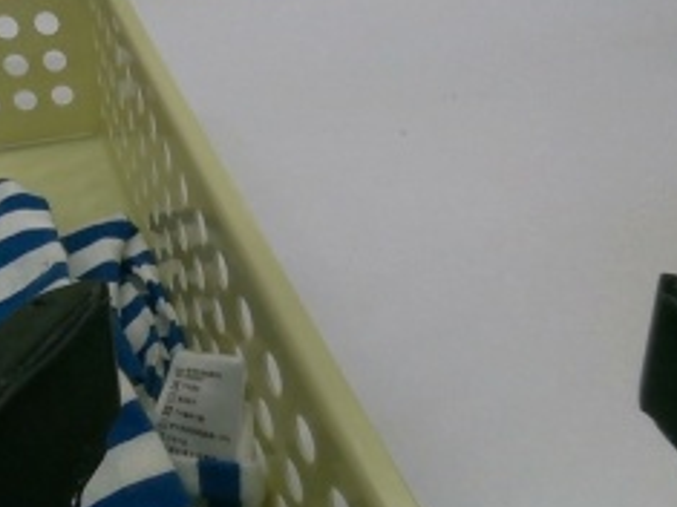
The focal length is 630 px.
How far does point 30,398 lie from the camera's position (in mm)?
67

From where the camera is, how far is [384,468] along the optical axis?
0.095 meters

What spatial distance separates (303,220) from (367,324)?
2.30 inches

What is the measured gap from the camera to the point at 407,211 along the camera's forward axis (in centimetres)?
27.0

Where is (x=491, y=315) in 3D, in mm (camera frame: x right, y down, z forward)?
(56, 23, 232)

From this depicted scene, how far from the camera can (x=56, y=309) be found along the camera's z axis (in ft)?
0.266

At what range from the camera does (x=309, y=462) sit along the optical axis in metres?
0.113

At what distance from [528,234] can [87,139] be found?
197 millimetres

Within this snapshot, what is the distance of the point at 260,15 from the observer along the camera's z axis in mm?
388

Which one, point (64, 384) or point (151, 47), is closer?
point (64, 384)

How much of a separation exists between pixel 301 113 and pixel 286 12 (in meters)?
0.116

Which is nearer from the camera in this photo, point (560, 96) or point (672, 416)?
point (672, 416)

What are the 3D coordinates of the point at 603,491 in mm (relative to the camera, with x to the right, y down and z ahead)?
(78, 71, 186)

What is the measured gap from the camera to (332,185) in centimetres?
27.6

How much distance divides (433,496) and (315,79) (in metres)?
0.234

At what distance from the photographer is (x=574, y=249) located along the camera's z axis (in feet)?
0.867

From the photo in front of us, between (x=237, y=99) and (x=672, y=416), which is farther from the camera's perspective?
(x=237, y=99)
